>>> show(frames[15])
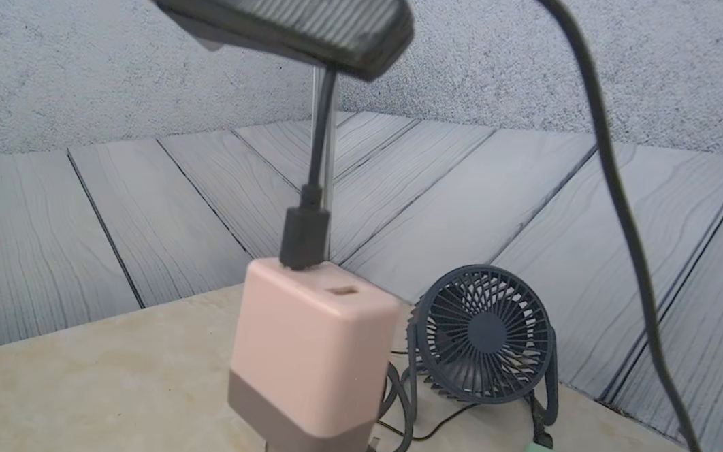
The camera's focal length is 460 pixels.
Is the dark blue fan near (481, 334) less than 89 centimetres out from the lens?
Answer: Yes.
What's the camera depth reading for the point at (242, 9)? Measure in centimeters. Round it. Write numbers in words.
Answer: Eleven centimetres.
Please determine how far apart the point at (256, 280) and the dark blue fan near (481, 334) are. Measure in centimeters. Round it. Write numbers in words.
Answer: Thirty-seven centimetres.
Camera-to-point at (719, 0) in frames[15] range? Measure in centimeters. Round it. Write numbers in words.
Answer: Forty-seven centimetres.
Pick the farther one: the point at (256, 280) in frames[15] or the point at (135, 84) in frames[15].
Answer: The point at (135, 84) in frames[15].
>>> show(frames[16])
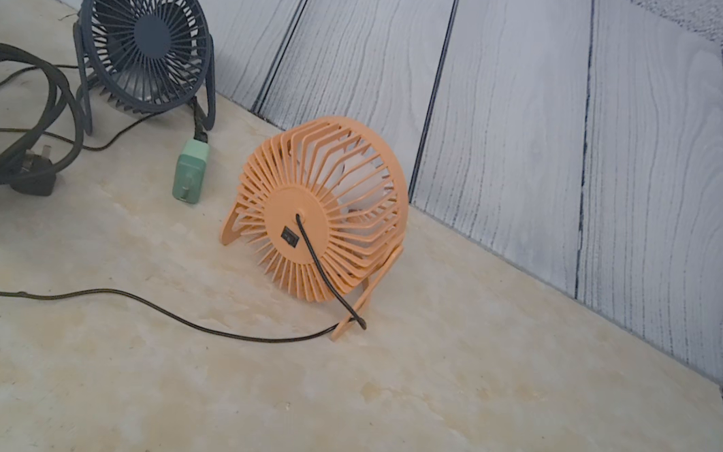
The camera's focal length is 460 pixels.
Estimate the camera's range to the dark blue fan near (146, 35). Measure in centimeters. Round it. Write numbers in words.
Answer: Forty-three centimetres.
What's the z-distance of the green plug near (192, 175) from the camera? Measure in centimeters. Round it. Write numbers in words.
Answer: Forty centimetres.
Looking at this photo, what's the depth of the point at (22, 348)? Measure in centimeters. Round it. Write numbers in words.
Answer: Twenty-six centimetres.
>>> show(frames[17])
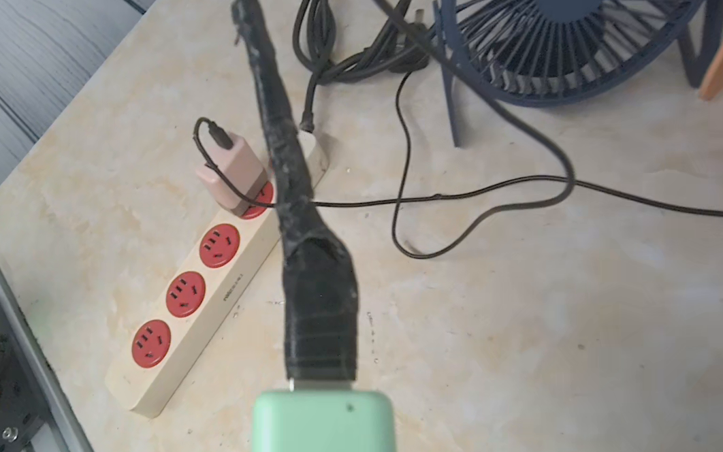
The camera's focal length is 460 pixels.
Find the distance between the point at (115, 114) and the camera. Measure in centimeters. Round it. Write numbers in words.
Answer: Fifty-one centimetres.
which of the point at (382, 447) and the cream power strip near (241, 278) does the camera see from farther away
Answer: The cream power strip near (241, 278).
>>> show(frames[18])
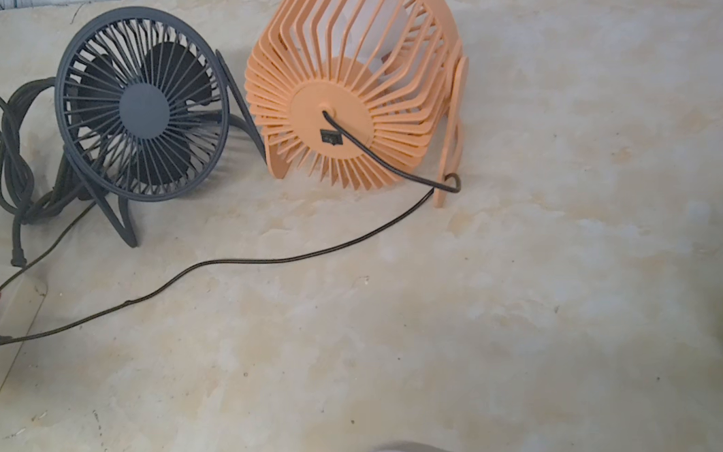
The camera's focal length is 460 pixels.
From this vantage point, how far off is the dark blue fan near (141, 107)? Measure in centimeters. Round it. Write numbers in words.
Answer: Thirty-three centimetres.
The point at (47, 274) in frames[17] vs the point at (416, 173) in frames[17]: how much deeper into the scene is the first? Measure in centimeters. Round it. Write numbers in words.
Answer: Seven centimetres.
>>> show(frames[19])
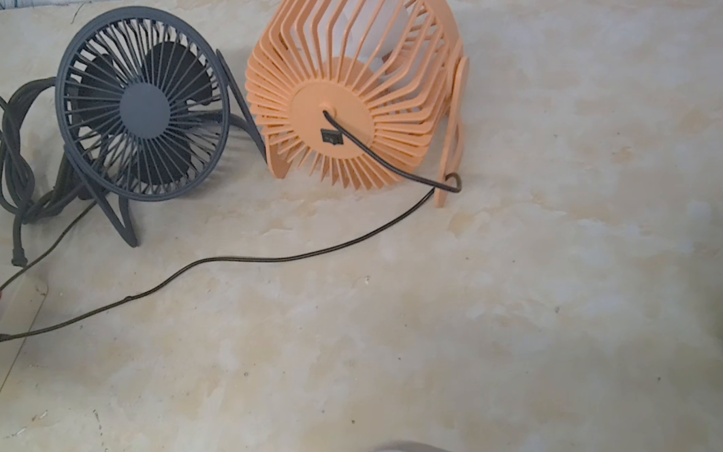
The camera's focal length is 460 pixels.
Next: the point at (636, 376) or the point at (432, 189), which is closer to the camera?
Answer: The point at (636, 376).
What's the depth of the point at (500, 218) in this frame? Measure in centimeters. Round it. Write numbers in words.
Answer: Thirty-four centimetres.
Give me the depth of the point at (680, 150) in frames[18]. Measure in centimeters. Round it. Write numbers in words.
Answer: Thirty-five centimetres.
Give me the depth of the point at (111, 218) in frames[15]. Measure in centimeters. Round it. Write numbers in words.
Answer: Sixty-two centimetres.
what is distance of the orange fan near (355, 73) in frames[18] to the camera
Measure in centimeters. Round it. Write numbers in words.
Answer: Thirty-one centimetres.
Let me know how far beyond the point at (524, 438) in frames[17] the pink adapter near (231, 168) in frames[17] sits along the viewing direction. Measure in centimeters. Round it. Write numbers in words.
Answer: Six centimetres.
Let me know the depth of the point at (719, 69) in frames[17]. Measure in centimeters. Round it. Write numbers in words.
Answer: Thirty-one centimetres.
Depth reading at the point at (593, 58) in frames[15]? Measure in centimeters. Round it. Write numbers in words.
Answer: Fifty-four centimetres.
